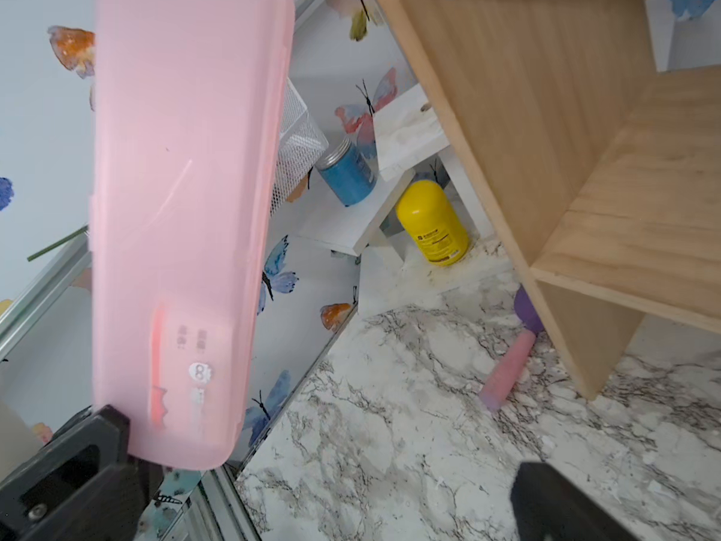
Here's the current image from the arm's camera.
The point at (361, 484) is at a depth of 52 centimetres.
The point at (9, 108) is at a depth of 43 centimetres.
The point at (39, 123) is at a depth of 45 centimetres.
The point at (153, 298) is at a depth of 17 centimetres.
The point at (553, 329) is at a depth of 37 centimetres.
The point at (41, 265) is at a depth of 48 centimetres.
